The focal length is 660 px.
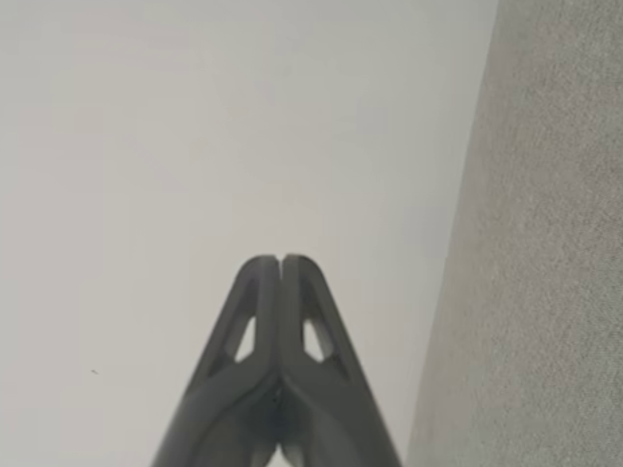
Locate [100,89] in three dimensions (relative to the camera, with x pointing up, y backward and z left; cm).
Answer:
(12.8, -57.0, 18.8)

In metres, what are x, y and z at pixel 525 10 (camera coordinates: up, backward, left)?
(0.109, -0.318, -0.104)

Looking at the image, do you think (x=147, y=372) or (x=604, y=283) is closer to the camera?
(x=604, y=283)

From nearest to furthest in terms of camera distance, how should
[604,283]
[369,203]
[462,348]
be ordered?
[604,283]
[462,348]
[369,203]

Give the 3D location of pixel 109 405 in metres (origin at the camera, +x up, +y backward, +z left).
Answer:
(-0.197, -0.772, 0.232)

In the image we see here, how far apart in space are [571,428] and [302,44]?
0.395 metres

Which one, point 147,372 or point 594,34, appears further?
point 147,372

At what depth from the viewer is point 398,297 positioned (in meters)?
0.686

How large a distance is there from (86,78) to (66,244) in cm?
17.8

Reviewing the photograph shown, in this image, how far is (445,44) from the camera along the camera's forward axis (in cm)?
58.1

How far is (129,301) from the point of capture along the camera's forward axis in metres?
0.696

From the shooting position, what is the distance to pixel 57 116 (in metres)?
0.577

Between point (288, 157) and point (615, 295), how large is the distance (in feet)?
1.361

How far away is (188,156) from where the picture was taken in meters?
0.613

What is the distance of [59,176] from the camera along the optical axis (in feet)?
2.005

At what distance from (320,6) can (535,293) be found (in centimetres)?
34.1

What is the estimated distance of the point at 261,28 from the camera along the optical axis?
55.6 centimetres

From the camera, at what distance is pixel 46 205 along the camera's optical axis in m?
0.624

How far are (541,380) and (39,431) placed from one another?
2.165ft

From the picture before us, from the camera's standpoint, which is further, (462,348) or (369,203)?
(369,203)

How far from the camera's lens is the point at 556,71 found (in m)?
0.283

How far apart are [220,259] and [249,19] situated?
246 mm

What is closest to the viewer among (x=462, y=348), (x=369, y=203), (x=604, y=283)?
(x=604, y=283)
